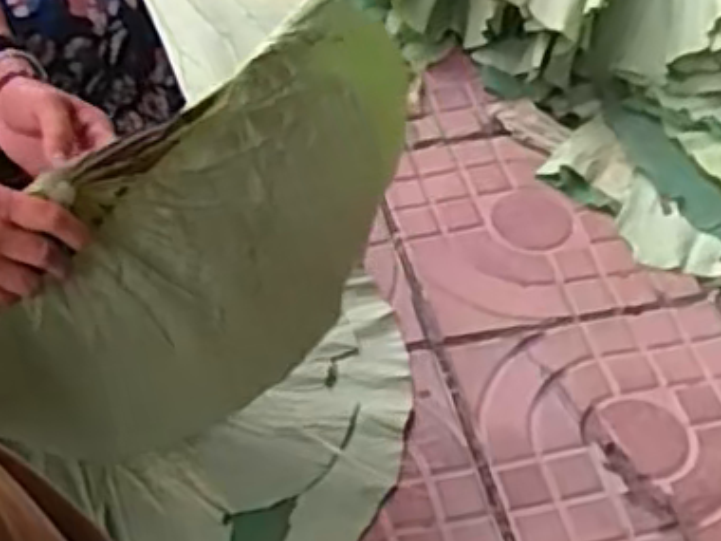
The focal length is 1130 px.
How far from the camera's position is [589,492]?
1.07 m

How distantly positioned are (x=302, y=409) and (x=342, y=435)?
4.8cm

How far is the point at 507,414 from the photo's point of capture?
1132 mm

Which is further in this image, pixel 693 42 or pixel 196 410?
pixel 693 42

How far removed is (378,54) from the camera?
88.0cm

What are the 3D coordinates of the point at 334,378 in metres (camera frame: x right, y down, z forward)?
(-0.026, 0.110, 1.150)

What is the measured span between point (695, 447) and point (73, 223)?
65.0 cm

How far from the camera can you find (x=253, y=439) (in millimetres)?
1078

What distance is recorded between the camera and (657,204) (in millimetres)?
1335

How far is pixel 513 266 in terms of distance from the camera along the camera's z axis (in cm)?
128.6

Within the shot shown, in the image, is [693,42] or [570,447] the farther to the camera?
[693,42]

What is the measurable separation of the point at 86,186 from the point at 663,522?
2.004ft

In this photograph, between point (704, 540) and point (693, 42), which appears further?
point (693, 42)

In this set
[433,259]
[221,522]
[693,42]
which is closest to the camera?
[221,522]

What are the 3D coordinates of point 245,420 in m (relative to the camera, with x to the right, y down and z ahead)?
(-0.111, 0.145, 1.087)

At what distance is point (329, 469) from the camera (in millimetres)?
1069

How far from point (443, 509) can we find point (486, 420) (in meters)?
0.12

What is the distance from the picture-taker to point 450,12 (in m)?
1.54

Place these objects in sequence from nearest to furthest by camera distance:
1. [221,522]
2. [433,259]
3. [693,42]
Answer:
[221,522]
[433,259]
[693,42]

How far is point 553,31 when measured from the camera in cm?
137.6

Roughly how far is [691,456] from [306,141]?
49.7 centimetres

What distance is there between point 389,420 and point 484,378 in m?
0.12

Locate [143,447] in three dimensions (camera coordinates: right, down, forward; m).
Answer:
(-0.204, 0.166, 1.049)
